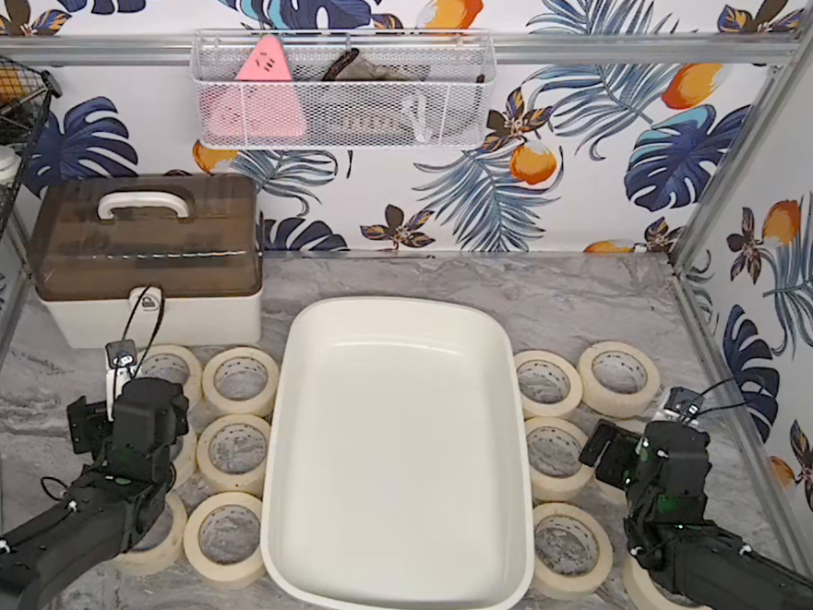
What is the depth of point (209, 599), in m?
0.860
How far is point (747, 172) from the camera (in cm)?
109.1
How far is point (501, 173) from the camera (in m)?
1.132
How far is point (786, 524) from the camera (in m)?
0.971
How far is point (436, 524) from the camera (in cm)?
90.8
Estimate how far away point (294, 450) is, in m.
0.974
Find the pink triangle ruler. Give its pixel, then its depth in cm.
(262, 106), 88.6 cm
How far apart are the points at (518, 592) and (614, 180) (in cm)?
70.9
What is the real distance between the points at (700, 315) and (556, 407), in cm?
41.1
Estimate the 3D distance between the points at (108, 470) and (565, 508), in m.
0.584
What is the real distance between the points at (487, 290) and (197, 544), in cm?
64.5
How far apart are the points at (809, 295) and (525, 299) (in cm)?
39.5
